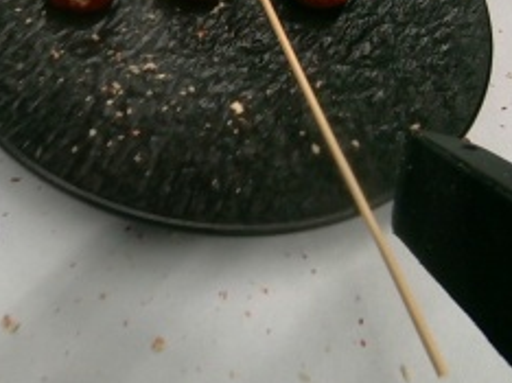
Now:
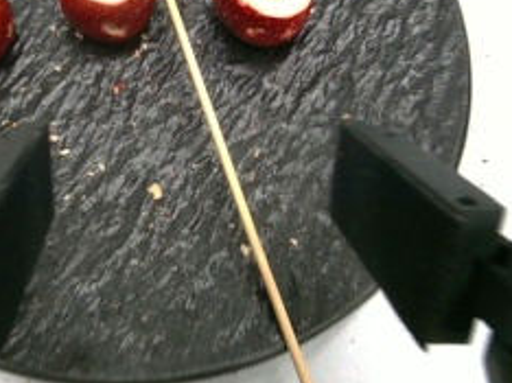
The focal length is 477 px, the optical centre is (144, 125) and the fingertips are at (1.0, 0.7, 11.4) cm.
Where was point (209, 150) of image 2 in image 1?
[278, 82]
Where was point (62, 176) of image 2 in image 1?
[160, 93]
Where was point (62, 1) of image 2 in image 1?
out of view
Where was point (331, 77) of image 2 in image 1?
[375, 33]
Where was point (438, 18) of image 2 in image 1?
out of view
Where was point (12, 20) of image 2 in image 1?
out of view
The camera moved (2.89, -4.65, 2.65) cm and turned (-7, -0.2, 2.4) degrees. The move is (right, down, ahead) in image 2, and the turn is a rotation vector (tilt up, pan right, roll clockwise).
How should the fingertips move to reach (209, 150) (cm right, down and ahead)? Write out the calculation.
Same point in image 1: (278, 82)
Lens distortion: small
Corrected for the turn = (278, 82) rotated by (7, 0.2, -2.4) degrees = (279, 16)
Shift in y = 16 - 150 = -134 px
Pixels from centre = 16 - 125 = -109 px
Depth = (focal length × move down - pixels from centre × move ahead) / shift = (477 × (-4.65) - (-109) × 2.65) / (-134) = (-2218.05 - (-288.85)) / (-134) = -1929.2 / (-134) = 14.4 cm
Right of the camera = (x - centre x) × depth / focal length = (209 - 144) × 14.4 / 477 = 2.0 cm
Down from the camera = (y - centre y) × depth / focal length = (150 - 125) × 14.4 / 477 = 0.8 cm
Offset = (right, down, depth) - fingertips = (2.0, 0.8, 14.4) - (1.0, 0.7, 11.4) = (1.0, 0.1, 3.0) cm
Between the fingers? no
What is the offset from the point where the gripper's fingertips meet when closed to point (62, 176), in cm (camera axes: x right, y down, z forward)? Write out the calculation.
Same point in image 1: (160, 93)
Lens distortion: small
Corrected for the turn = (160, 93) rotated by (7, 0.2, -2.4) degrees = (159, 33)
Shift in y = 33 - 176 = -143 px
Pixels from centre = 33 - 125 = -92 px
Depth = (focal length × move down - pixels from centre × move ahead) / shift = (477 × (-4.65) - (-92) × 2.65) / (-143) = (-2218.05 - (-243.8)) / (-143) = -1974.25 / (-143) = 13.8 cm
Right of the camera = (x - centre x) × depth / focal length = (62 - 144) × 13.8 / 477 = -2.4 cm
Down from the camera = (y - centre y) × depth / focal length = (176 - 125) × 13.8 / 477 = 1.5 cm
Offset = (right, down, depth) - fingertips = (-2.4, 1.5, 13.8) - (1.0, 0.7, 11.4) = (-3.4, 0.8, 2.4) cm
Between the fingers? no
